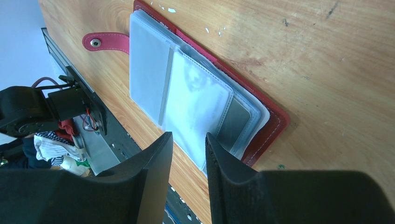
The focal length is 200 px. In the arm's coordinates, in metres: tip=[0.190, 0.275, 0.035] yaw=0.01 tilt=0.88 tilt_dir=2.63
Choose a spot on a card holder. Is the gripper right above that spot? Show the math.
Card holder: at (277, 122)
Where the gripper would land: (199, 130)
Gap right in the picture ~ 0.054 m
Gap up in the picture ~ 0.027 m
Picture right, in the arm's axes = (cos(yaw), sin(yaw)) = (cos(0.01), sin(0.01)) = (1.000, 0.010)
Picture up, in the arm's axes = (-sin(yaw), cos(yaw)) = (-0.010, 1.000)
Move = gap right * picture right + gap up * picture up = 0.054 * (1.000, 0.010) + 0.027 * (-0.010, 1.000) = (0.054, 0.028) m
New position = tip + move = (0.190, 0.275) + (0.054, 0.028) = (0.244, 0.303) m
Distance to move = sqrt(0.054**2 + 0.028**2) = 0.061 m
Lined up (within 0.02 m)? 0.061 >= 0.02, so no
